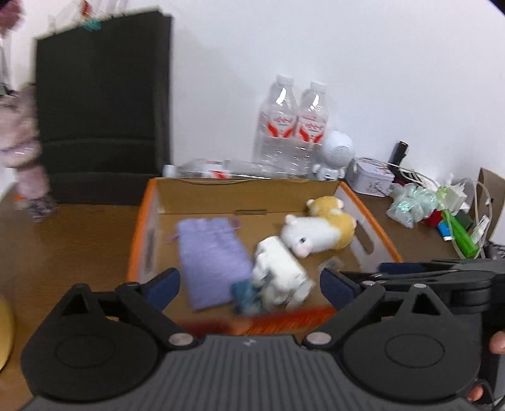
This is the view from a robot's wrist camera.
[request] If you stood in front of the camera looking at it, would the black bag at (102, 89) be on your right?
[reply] yes
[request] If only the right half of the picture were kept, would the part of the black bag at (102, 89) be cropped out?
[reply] yes
